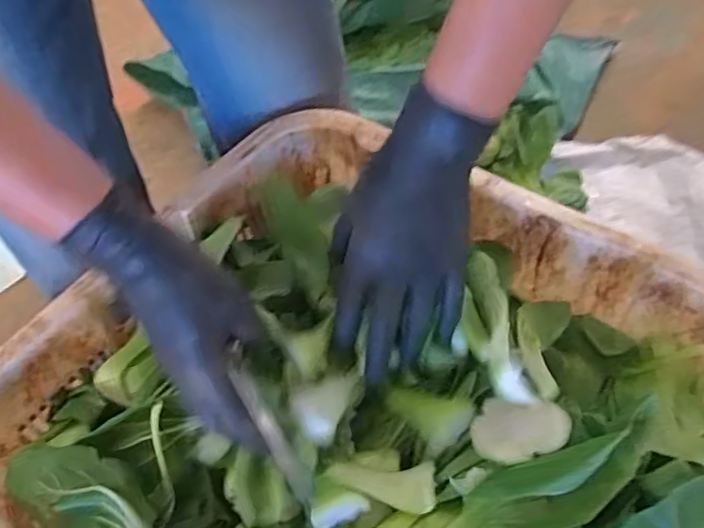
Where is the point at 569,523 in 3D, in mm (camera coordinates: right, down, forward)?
(133, 161, 363)

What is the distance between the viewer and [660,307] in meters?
0.489

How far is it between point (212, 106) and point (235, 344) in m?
0.375

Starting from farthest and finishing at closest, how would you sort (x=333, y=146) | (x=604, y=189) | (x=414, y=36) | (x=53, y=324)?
(x=414, y=36), (x=604, y=189), (x=333, y=146), (x=53, y=324)

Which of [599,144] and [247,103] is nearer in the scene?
[247,103]

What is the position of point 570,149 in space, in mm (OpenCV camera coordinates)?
(439, -220, 1319)

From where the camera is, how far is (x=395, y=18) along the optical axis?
1.522m

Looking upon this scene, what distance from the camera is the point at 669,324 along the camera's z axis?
49.2 centimetres

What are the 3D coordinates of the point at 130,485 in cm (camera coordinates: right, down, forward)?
(-15.4, 15.4, 39.7)

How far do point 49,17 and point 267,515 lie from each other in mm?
409

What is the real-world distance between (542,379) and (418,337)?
9.0cm

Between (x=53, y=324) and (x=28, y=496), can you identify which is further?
(x=53, y=324)

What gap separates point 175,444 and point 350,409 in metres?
0.132

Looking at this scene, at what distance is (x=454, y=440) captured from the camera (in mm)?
404

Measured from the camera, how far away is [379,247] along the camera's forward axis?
1.327 feet

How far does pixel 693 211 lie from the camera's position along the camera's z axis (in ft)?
3.868

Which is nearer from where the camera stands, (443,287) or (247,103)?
(443,287)

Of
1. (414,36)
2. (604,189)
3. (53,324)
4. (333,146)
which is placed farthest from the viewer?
(414,36)

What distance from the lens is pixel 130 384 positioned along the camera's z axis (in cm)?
46.9

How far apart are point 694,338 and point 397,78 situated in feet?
3.010

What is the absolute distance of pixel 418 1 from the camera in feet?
4.895

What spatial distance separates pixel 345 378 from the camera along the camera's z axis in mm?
427
